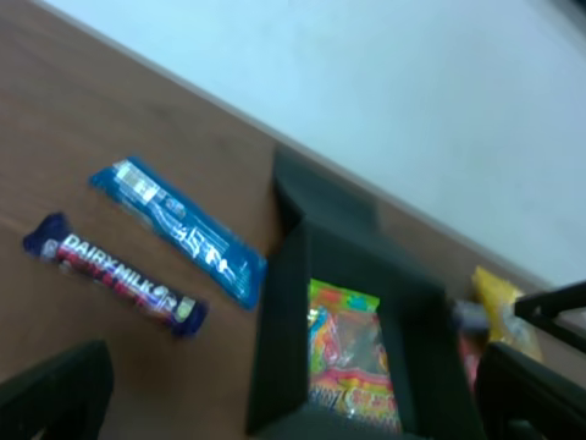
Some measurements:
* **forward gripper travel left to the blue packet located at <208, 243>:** 0.25 m
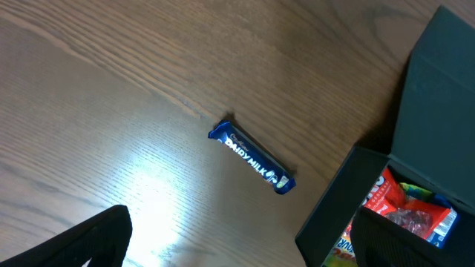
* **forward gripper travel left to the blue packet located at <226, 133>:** 0.23 m
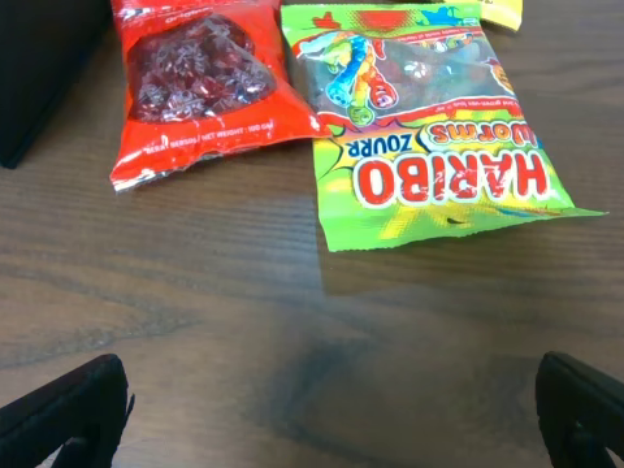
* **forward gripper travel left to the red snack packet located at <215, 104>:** 0.15 m
